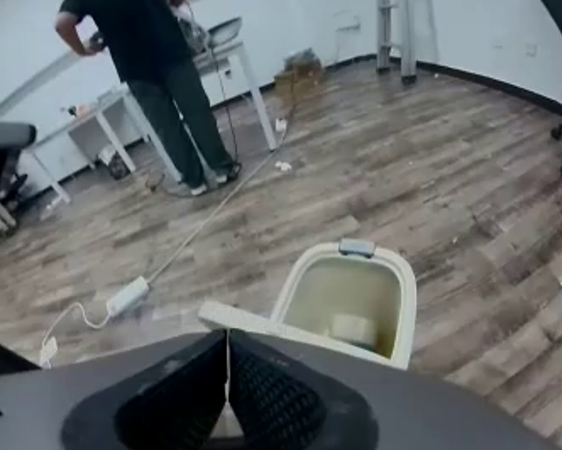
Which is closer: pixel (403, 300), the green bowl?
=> No green bowl visible
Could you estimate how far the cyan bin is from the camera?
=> No cyan bin in view
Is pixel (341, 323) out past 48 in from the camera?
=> Nope
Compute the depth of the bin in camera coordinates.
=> 23 in
